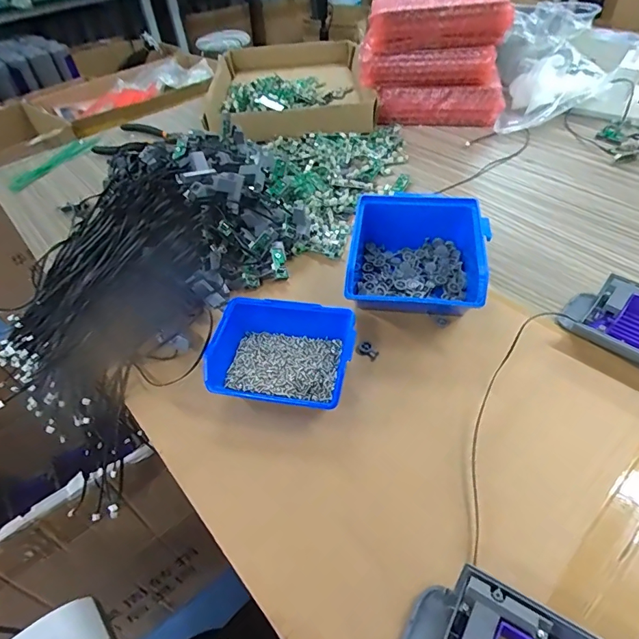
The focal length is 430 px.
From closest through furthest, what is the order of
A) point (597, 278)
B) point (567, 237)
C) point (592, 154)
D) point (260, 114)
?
point (597, 278) < point (567, 237) < point (592, 154) < point (260, 114)

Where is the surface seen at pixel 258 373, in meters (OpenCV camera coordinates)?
(-0.050, 0.044, 0.353)

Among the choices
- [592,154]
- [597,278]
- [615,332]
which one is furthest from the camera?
[592,154]

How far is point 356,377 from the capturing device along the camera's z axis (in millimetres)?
363

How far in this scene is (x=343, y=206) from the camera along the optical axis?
530 millimetres

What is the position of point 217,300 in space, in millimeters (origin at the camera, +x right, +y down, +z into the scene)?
(-97, -19, 410)

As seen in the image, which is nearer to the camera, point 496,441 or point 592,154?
point 496,441

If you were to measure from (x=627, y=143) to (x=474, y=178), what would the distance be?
0.240 m

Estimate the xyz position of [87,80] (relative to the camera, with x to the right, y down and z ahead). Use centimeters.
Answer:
(-87.1, -89.6, 161.3)

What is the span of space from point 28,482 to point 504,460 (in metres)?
0.915

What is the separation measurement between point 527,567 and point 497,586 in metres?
0.040

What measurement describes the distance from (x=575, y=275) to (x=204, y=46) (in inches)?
90.52

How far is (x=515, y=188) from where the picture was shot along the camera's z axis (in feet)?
1.860

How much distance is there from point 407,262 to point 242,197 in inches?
7.53

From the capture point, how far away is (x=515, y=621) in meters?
0.219

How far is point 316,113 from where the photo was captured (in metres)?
0.676

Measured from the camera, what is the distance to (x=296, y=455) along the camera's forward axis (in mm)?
321

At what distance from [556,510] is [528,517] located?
0.020m

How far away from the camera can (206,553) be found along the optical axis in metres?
0.783

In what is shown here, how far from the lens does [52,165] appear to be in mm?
666

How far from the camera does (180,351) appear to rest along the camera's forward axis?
0.388 meters

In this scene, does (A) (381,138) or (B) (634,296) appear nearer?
(B) (634,296)
